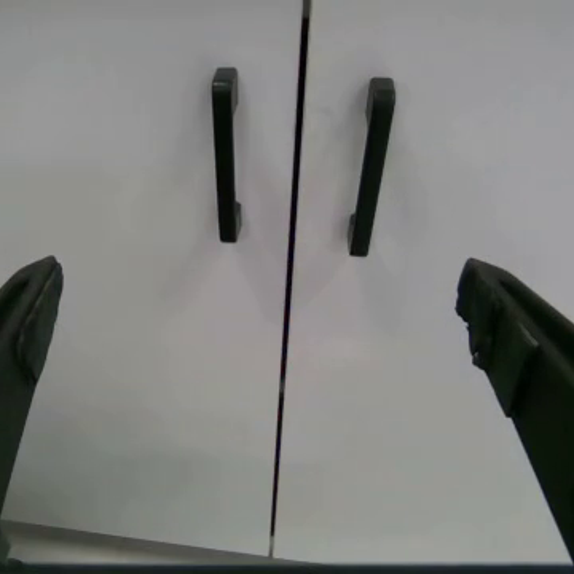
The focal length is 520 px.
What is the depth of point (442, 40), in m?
0.256
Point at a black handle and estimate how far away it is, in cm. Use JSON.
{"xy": [380, 86], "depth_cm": 26.4}
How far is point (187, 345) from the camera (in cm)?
41.6
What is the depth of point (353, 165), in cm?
30.3
